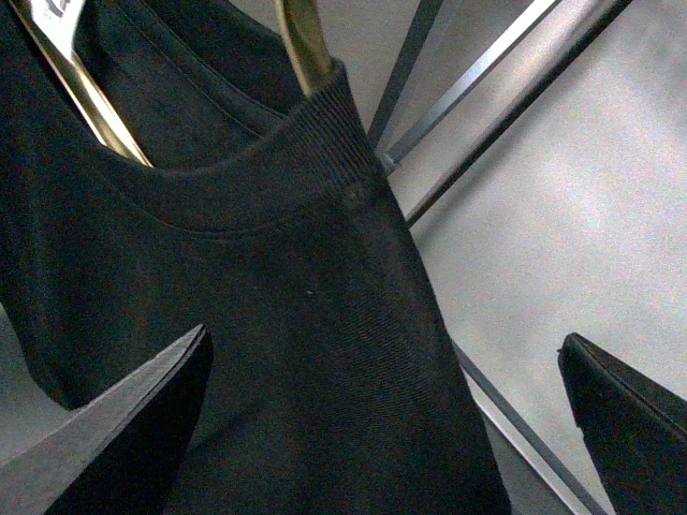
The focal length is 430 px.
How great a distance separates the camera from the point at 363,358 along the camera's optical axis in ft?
0.383

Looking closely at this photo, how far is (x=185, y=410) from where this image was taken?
85 mm

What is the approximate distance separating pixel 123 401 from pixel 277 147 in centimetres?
6.6

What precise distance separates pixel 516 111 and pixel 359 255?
93.7 centimetres

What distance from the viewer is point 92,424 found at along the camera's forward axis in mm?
66

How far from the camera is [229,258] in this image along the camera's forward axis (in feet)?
0.434

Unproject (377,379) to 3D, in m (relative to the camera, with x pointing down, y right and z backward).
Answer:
(0.031, 0.009, -0.116)

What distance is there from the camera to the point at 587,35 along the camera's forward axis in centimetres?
83.9

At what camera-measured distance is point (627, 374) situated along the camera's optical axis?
84 mm

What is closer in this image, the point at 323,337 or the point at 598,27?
the point at 323,337

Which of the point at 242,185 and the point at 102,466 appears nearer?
the point at 102,466

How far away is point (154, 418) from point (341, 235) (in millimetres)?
57

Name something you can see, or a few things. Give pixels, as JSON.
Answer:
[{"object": "brass-coloured coat hanger", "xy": [306, 44]}]

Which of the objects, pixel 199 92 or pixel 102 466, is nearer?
pixel 102 466

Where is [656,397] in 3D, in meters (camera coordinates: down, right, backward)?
(0.024, 0.057, -0.078)

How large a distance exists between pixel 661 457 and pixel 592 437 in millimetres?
18

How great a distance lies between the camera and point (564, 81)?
0.882m

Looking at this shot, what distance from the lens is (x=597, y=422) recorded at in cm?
8.8
